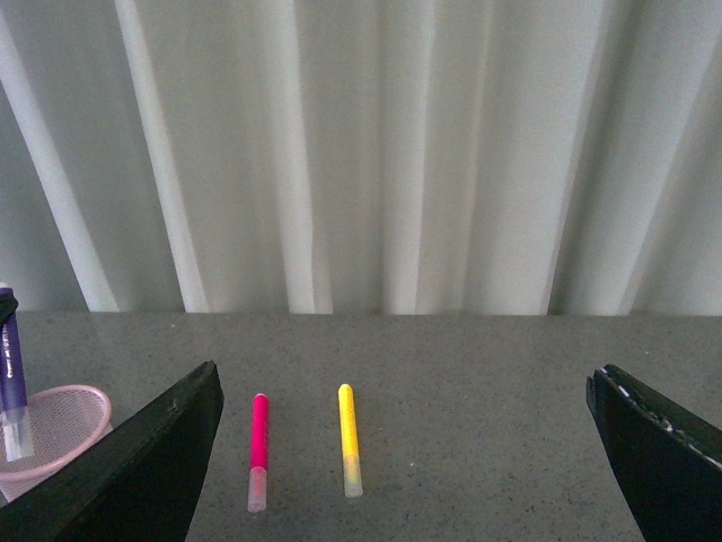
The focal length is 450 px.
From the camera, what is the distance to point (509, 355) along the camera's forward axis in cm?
56.6

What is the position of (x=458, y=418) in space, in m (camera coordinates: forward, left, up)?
(0.472, -0.102, -0.149)

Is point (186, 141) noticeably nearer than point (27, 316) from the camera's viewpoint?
Yes

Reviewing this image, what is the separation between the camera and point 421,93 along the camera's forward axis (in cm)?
49.5

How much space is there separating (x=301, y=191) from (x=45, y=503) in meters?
0.52

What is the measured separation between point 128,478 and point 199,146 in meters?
0.53

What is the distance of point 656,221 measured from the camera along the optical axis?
1.840 ft

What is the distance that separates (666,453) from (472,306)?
61.9 cm

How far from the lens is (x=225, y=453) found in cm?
43.6

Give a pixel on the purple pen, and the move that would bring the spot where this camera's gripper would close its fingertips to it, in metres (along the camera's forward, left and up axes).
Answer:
(11, 384), offset (0.250, 0.283, -0.063)

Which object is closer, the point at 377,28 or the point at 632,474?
the point at 632,474

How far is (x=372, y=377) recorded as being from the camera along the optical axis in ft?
1.74

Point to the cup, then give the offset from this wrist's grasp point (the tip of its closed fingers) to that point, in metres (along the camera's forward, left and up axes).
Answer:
[51, 424], offset (0.283, 0.275, -0.105)

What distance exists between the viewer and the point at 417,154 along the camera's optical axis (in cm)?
52.9

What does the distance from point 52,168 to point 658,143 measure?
2.355 ft

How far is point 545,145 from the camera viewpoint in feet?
1.74

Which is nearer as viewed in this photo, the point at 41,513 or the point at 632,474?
the point at 41,513

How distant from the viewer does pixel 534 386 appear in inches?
20.25

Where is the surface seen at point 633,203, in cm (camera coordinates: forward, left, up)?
(55.7, -34.0, 9.1)
